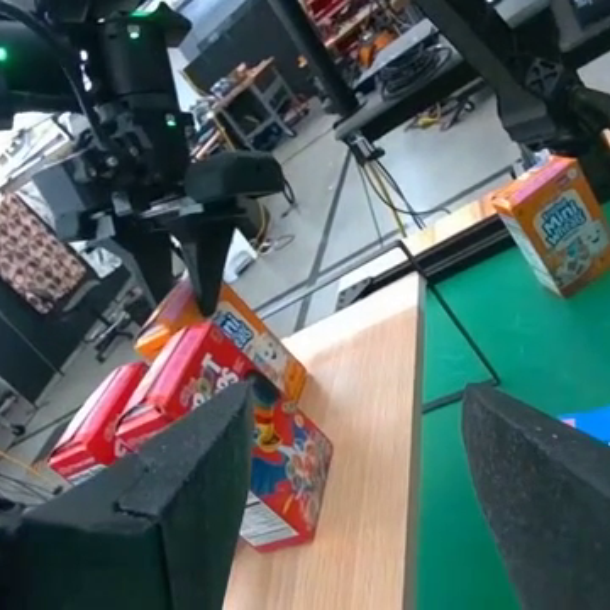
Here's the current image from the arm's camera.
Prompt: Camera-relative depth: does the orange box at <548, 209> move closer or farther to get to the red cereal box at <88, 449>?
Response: closer

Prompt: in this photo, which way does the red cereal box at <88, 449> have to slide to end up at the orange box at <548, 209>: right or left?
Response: right

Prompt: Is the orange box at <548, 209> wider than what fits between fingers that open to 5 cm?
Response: Yes.

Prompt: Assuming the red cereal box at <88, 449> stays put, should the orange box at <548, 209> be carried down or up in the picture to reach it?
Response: down

